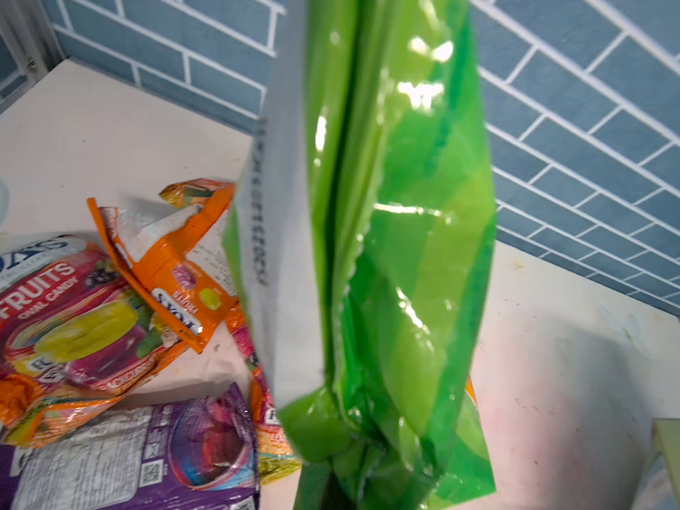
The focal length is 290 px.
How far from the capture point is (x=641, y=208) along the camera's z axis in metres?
0.402

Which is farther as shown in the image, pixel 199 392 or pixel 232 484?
pixel 199 392

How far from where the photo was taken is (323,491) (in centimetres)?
6.5

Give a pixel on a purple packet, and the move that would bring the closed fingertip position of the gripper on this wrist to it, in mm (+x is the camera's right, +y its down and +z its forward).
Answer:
(125, 451), offset (-141, 59, 91)

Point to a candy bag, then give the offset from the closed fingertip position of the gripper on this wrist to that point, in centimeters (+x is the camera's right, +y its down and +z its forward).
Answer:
(58, 318), offset (-18.8, -2.0, 10.4)

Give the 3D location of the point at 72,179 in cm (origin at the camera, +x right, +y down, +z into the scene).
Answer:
(-25.2, -6.6, 29.0)

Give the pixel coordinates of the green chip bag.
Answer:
[398, 264]

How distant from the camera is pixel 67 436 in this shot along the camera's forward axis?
0.183 metres

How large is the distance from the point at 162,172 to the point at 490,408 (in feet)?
1.463

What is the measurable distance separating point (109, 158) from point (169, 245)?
172mm

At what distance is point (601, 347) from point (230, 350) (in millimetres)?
561

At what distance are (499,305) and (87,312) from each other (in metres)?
0.454

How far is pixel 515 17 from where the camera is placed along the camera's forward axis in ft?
0.900

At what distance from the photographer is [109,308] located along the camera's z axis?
0.208 metres

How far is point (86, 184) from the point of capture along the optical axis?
0.291m

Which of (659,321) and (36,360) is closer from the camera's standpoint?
(36,360)

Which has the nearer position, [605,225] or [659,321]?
[605,225]

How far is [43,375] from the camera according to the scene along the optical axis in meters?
0.175

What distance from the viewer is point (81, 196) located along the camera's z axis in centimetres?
28.5

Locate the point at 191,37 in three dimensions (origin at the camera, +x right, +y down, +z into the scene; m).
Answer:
(-0.159, -0.216, 0.335)
